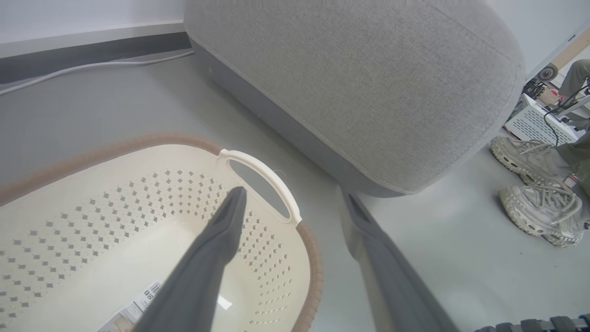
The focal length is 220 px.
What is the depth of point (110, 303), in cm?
23.8
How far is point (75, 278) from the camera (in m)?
0.232
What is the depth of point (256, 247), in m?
0.262
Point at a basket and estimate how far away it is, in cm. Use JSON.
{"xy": [91, 208], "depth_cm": 21.4}
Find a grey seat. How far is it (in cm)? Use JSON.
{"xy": [369, 83], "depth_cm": 28.9}
